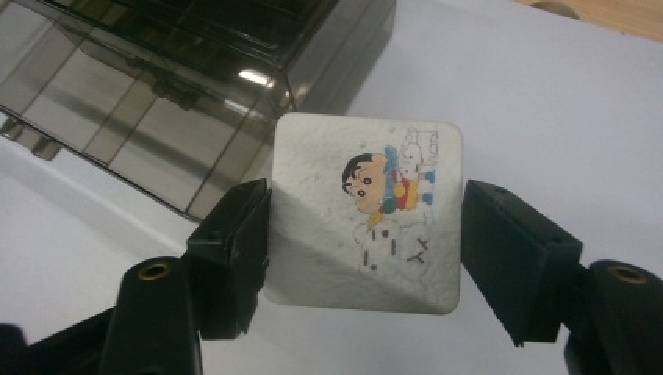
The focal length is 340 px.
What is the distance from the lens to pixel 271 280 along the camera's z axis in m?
0.09

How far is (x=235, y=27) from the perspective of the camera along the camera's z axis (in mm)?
165

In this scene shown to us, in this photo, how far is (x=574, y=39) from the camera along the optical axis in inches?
10.56

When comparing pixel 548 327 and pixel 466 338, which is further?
pixel 466 338

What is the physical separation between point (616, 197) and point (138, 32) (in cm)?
31.6

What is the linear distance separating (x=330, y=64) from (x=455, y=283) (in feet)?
0.48

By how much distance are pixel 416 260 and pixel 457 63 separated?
0.761 feet

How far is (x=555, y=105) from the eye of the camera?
0.819ft

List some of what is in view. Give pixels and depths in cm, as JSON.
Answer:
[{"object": "small card", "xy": [365, 213], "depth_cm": 8.6}]

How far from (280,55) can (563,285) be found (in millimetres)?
137

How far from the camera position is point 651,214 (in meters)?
0.22

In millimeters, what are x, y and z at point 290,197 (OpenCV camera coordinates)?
(-10, 3, 88)

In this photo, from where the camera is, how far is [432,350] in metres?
0.20

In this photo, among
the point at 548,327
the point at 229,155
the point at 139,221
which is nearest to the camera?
the point at 548,327

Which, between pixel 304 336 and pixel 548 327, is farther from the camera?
pixel 304 336

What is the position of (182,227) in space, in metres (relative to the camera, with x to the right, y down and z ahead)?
(-0.105, 0.028, 0.240)

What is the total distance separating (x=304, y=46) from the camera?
158 millimetres

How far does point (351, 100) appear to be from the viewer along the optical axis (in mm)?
260
